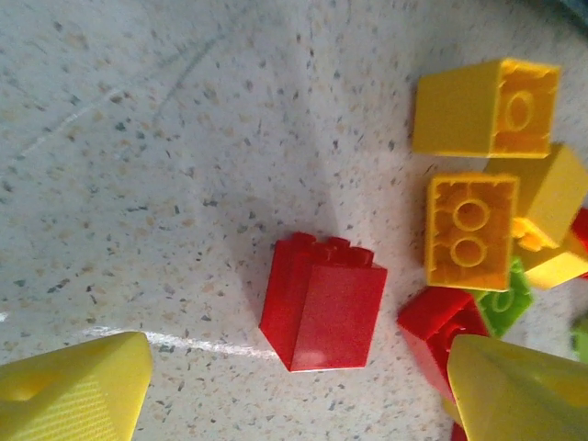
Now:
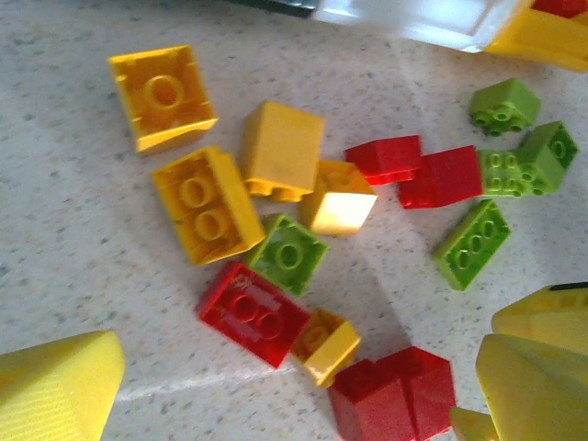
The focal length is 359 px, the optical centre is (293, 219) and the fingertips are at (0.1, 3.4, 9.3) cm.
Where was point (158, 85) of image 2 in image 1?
[516, 102]
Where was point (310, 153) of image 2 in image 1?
[572, 210]
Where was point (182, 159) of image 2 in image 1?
[479, 179]
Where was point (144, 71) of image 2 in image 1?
[513, 82]
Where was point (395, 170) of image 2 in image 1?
out of view
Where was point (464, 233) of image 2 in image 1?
out of view
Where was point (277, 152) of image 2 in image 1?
[552, 200]
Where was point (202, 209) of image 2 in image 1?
[467, 234]
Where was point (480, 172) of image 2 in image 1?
out of view
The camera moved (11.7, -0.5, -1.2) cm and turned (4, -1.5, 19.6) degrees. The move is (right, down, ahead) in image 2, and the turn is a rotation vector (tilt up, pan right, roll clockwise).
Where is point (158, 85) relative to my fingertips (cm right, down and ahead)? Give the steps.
Match in image 1: (516, 102)
Lens distortion: small
Without the rotation = (516, 102) rotated by (-4, 1.5, -19.6) degrees = (475, 59)
Parallax in x = 475 - 158 = 317 px
Pixels from centre = 475 - 293 = 182 px
Depth = (focal length · move right - pixels from centre · move ahead) / parallax = (359 · 11.7 - 182 · (-1.2)) / 317 = (4200.3 - (-218.4)) / 317 = 4418.7 / 317 = 13.9 cm
Right of the camera = (x - centre x) · depth / focal length = (158 - 293) · 13.9 / 359 = -5.2 cm
Down from the camera = (y - centre y) · depth / focal length = (85 - 219) · 13.9 / 359 = -5.2 cm
Offset = (right, down, depth) - fingertips = (-5.2, -5.2, 13.9) - (0.1, 3.4, 9.3) = (-5.3, -8.6, 4.6) cm
Is that point where the fingertips would close? no
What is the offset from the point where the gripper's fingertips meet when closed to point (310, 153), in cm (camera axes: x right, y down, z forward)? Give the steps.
Match in image 1: (572, 210)
Lens distortion: small
Without the rotation = (572, 210) rotated by (-4, 1.5, -19.6) degrees = (569, 139)
Parallax in x = 569 - 310 = 259 px
Pixels from centre = 569 - 293 = 276 px
Depth = (focal length · move right - pixels from centre · move ahead) / parallax = (359 · 11.7 - 276 · (-1.2)) / 259 = (4200.3 - (-331.2)) / 259 = 4531.5 / 259 = 17.5 cm
Right of the camera = (x - centre x) · depth / focal length = (310 - 293) · 17.5 / 359 = 0.8 cm
Down from the camera = (y - centre y) · depth / focal length = (153 - 219) · 17.5 / 359 = -3.2 cm
Offset = (right, down, depth) - fingertips = (0.8, -3.2, 17.5) - (0.1, 3.4, 9.3) = (0.7, -6.6, 8.2) cm
Is that point where the fingertips would close? no
